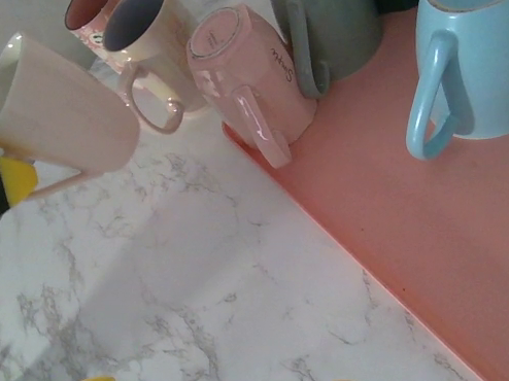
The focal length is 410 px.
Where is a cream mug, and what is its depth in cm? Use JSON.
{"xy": [47, 112], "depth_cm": 26.2}
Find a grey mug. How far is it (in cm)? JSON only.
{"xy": [331, 28], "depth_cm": 32.4}
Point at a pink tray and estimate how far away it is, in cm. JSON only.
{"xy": [450, 231], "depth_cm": 27.8}
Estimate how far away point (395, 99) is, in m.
0.334
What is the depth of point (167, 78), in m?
0.412
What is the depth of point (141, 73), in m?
0.399
